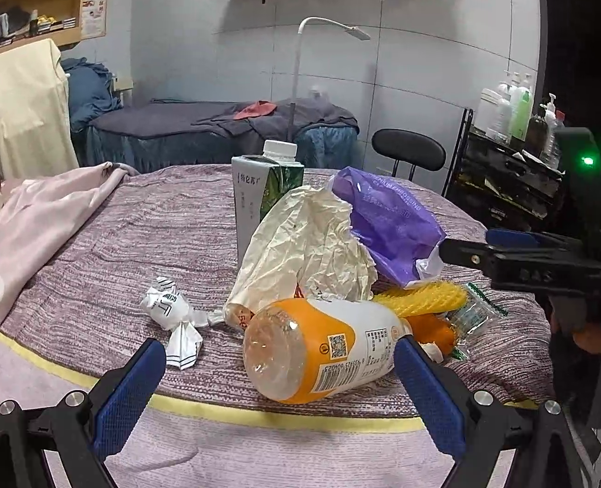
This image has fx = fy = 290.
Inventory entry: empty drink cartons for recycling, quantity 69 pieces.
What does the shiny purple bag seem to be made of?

Thin plastic

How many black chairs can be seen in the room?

There is one black chair.

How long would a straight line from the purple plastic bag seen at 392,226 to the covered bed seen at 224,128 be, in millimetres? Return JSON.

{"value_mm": 700}

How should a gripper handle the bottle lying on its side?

Grip gently around its middle without crushing it

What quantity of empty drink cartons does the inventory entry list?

The entry lists 69 pieces.

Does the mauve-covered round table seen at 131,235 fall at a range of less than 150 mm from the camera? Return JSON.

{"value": false}

